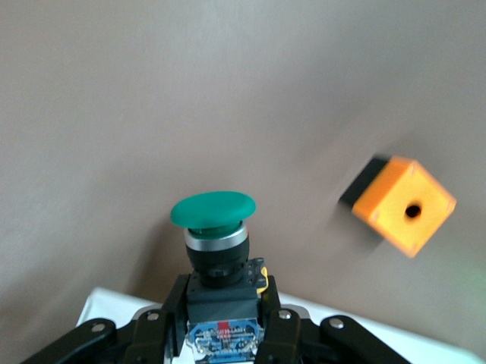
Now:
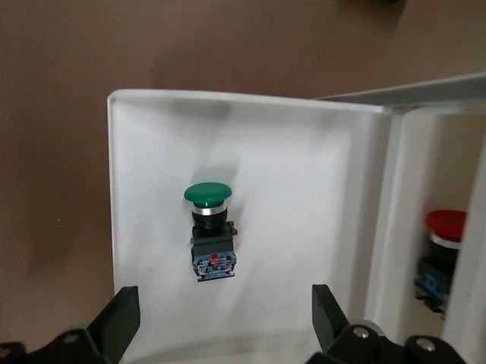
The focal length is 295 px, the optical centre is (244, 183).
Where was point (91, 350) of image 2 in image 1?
on the gripper
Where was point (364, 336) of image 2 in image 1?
on the gripper
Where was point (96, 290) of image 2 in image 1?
out of view
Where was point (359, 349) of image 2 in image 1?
on the gripper
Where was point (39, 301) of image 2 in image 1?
out of view
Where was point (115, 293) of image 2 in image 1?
on the gripper
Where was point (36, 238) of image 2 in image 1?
out of view
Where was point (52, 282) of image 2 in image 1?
out of view
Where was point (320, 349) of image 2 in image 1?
on the gripper
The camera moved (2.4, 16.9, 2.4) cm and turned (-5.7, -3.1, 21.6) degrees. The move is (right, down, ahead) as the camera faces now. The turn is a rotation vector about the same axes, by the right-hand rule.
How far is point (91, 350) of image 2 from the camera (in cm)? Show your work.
Match in image 1: it moves with the camera, so can't triangulate
Depth by eye ≈ 9.5 cm
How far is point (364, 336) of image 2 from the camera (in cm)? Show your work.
Match in image 1: it moves with the camera, so can't triangulate
Depth by eye ≈ 10.1 cm
